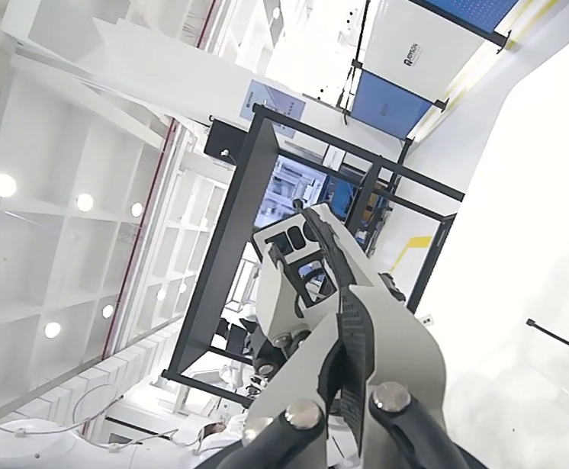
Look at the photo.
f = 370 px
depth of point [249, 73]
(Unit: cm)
About 325.9cm
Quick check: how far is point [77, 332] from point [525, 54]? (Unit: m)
About 5.111m
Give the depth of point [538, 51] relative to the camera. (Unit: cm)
About 175.6cm
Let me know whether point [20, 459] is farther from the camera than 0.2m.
Yes
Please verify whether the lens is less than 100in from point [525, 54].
Yes
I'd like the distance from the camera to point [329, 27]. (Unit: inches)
About 212.9in
